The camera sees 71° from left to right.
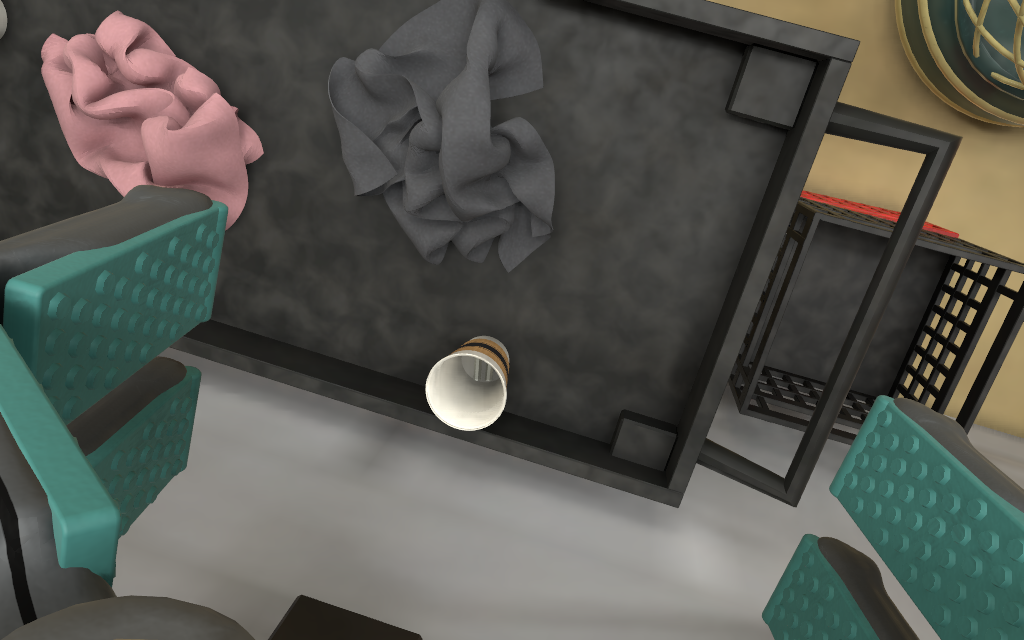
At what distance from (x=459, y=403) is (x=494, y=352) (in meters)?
0.075

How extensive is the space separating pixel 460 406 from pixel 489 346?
0.077 m

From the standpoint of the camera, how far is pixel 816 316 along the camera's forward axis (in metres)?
1.344

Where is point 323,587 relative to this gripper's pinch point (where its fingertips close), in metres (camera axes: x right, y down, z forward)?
(-0.169, 0.218, 0.509)

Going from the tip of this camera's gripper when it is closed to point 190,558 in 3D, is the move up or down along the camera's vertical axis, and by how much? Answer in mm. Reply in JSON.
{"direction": "down", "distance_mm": 189}

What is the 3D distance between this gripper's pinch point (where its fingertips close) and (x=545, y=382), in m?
0.760

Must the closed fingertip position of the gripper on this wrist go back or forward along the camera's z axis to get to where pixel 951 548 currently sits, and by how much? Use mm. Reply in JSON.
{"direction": "back", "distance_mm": 28}

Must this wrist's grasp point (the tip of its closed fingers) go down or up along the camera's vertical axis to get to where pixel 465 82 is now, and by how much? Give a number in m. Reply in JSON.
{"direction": "up", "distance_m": 0.257}

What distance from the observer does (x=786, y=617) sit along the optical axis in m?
0.132

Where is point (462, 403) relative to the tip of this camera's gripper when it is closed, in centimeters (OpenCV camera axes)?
(-6.0, 7.8, 71.0)

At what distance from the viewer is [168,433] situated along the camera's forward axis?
117mm

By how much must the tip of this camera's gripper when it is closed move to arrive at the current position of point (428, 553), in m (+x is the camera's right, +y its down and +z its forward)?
(-0.085, 0.214, 0.590)

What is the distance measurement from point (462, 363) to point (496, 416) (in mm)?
123

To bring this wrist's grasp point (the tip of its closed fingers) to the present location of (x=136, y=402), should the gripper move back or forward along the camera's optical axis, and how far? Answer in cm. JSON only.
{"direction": "back", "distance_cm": 1.9}

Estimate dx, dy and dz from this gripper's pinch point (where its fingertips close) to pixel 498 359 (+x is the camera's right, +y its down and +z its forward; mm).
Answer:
(-17, 25, 681)

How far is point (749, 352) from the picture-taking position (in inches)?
47.03

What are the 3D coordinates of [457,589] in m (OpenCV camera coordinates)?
(-0.052, 0.255, 0.679)

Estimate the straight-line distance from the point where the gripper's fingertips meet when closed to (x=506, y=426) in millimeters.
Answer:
745

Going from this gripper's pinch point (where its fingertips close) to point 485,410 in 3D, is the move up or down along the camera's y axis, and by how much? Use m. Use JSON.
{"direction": "down", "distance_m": 0.084}

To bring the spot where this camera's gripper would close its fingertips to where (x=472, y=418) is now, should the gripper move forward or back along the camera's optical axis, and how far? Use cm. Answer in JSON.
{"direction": "forward", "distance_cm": 68.4}
